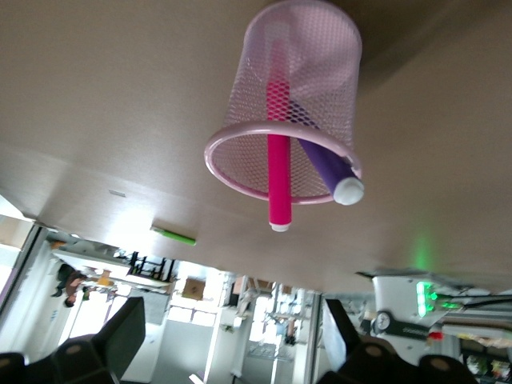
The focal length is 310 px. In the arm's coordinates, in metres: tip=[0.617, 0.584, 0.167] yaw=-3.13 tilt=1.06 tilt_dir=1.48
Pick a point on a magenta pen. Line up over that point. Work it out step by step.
Magenta pen: at (277, 153)
Going straight down, the gripper lands at: (268, 143)
Error right in the picture: about 0.007 m
Error up in the picture: about 0.014 m (measured parallel to the ground, though from here the point appears below the landing spot)
Picture right, in the arm's axes = (cos(yaw), sin(yaw)) = (cos(-3.13), sin(-3.13)) = (-1.000, -0.012)
Picture up, in the arm's axes = (-sin(yaw), cos(yaw)) = (0.012, -1.000)
Move = error right * picture right + error up * picture up = 0.007 * (-1.000, -0.012) + 0.014 * (0.012, -1.000) = (-0.007, -0.014) m
Goal = tip + move = (0.617, 0.584) + (-0.007, -0.014) = (0.610, 0.570) m
Distance to move = sqrt((-0.007)^2 + (-0.014)^2) = 0.016 m
Lined up before moving (within 0.02 m)? 0.016 < 0.02, so yes
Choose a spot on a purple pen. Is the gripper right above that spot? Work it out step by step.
Purple pen: at (327, 162)
Going straight down, the gripper lands at: (268, 143)
Error right in the picture: about 0.033 m
Error up in the picture: about 0.040 m (measured parallel to the ground, though from here the point appears below the landing spot)
Picture right, in the arm's axes = (cos(yaw), sin(yaw)) = (cos(-3.13), sin(-3.13)) = (-1.000, -0.012)
Picture up, in the arm's axes = (-sin(yaw), cos(yaw)) = (0.012, -1.000)
Move = error right * picture right + error up * picture up = 0.033 * (-1.000, -0.012) + 0.040 * (0.012, -1.000) = (-0.033, -0.040) m
Goal = tip + move = (0.617, 0.584) + (-0.033, -0.040) = (0.584, 0.544) m
Distance to move = sqrt((-0.033)^2 + (-0.040)^2) = 0.052 m
Lined up (within 0.02 m)? 0.052 >= 0.02, so no
